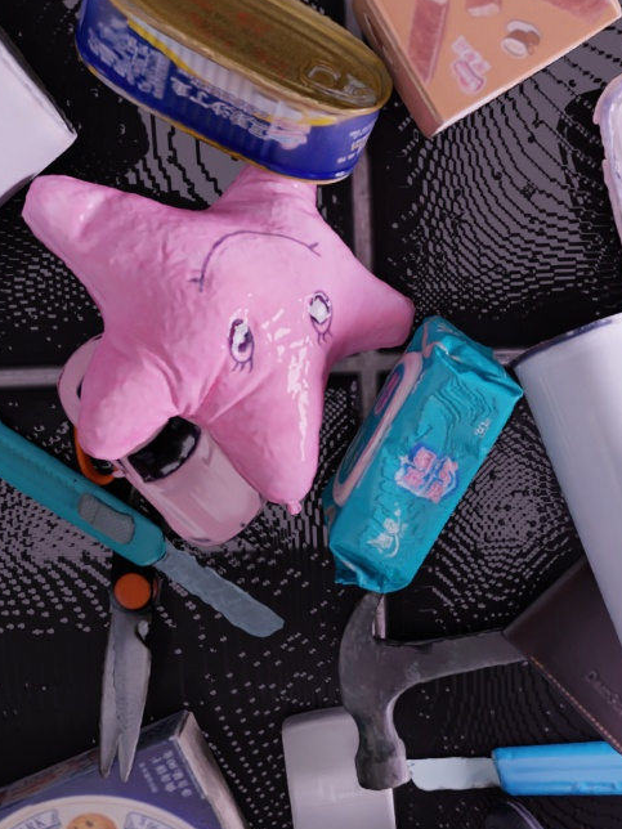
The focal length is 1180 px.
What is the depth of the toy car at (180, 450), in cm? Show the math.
Opposite edges: (67, 361), (240, 532)
Physical span ≈ 12.0 cm
Span in the image = √((240 − 67)² + (532 − 361)²) = 243 px
Distance from the camera = focal length × physical span ÷ span in the image = 1180 × 12.0 ÷ 243 = 58.3 cm
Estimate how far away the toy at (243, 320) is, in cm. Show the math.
Opposite edges: (36, 180), (297, 512)
Physical span ≈ 20.0 cm
Span in the image = √((297 − 36)² + (512 − 180)²) = 422 px
Distance from the camera = focal length × physical span ÷ span in the image = 1180 × 20.0 ÷ 422 = 55.9 cm
